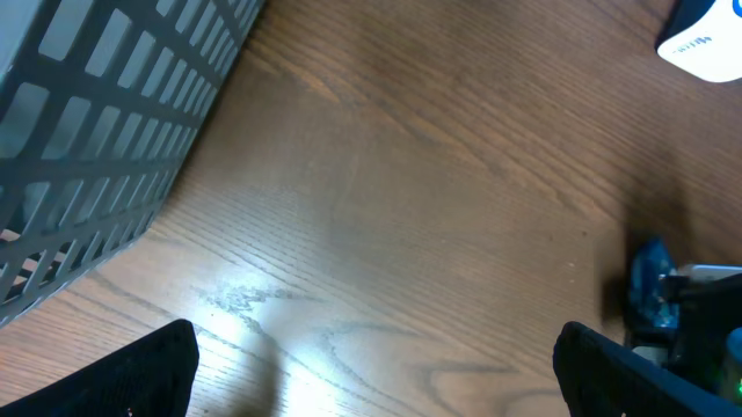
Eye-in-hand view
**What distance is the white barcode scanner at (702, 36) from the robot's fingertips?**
About 17.5 inches

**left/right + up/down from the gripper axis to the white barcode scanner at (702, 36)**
Right: 12.1 inches; up: 2.5 inches

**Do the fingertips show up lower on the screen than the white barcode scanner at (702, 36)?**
Yes

